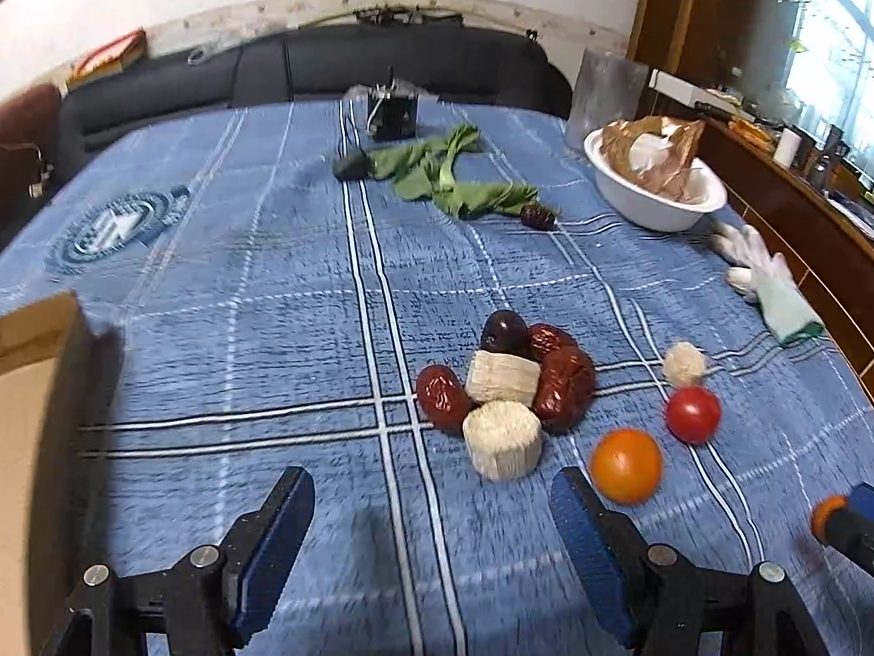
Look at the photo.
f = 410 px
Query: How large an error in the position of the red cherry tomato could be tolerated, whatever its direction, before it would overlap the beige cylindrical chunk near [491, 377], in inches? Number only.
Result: 2.9
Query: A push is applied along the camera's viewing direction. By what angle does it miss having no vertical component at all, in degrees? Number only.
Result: 45
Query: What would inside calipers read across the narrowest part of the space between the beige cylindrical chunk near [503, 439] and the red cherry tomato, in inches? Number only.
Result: 3.1
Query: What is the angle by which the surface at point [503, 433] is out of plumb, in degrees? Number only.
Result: 74
